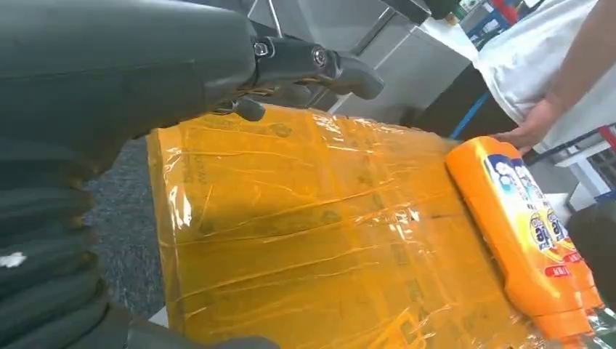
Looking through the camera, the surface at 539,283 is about 36.9 cm away.
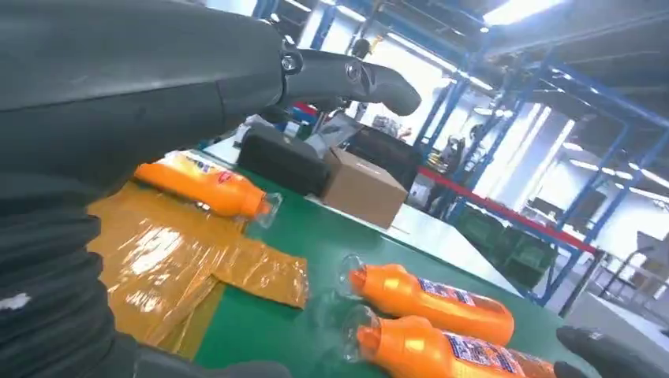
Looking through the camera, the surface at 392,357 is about 36.6 cm away.
